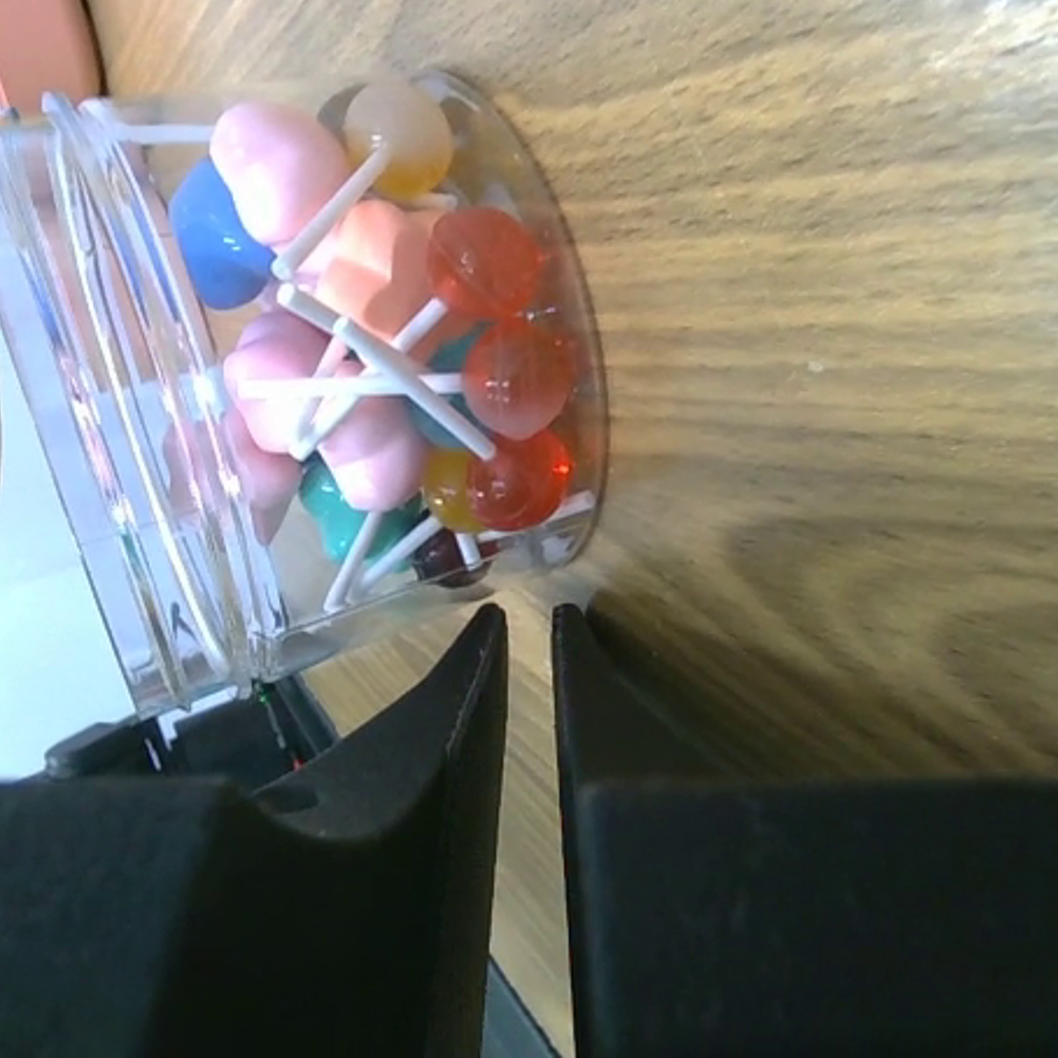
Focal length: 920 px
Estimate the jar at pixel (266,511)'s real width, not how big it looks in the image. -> Approximately 6.5 cm.
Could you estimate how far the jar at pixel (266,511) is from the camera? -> The depth is 10.8 cm.
